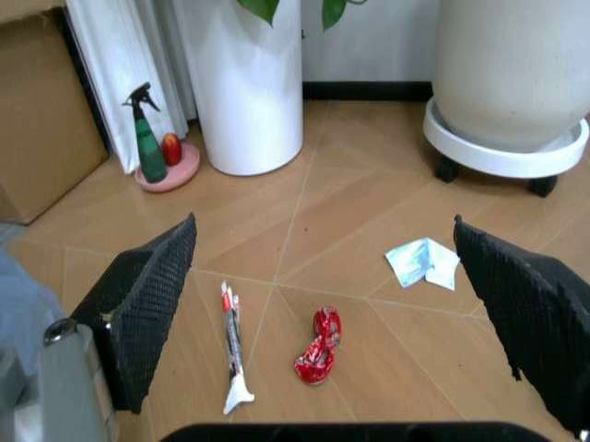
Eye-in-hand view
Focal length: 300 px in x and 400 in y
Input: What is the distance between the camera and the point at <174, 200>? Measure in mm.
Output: Estimated at 921 mm.
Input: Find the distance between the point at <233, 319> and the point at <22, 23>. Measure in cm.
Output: That's roughly 90.0 cm.
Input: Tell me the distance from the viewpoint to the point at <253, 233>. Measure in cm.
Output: Somewhere near 79.0 cm.
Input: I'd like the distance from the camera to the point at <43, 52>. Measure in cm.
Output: I'd estimate 89.0 cm.
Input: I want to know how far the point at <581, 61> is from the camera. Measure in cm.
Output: I'd say 59.7 cm.
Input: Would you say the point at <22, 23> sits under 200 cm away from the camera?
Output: Yes
